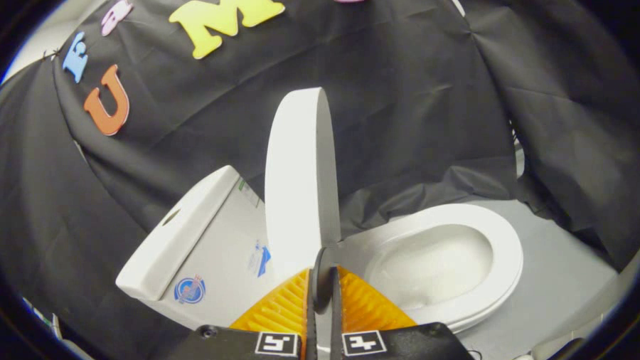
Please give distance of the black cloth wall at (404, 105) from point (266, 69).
58.5 cm
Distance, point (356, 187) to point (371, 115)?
39.2 cm
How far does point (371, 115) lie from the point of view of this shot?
89.6 cm
